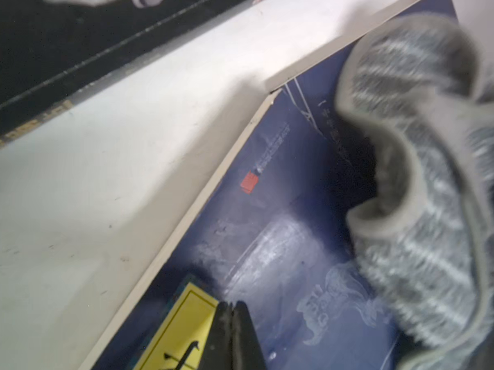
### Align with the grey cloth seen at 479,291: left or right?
Right, as far as I can tell.

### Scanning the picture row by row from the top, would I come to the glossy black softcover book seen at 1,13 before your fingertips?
Yes.

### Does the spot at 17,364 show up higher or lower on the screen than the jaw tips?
In the picture, the spot at 17,364 appears lower than the jaw tips.

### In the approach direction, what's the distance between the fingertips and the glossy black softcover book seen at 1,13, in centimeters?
3.2 centimeters.

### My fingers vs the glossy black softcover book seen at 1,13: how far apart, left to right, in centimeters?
7.1 centimeters left or so.

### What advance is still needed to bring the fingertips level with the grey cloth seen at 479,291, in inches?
0.5 inches forward.

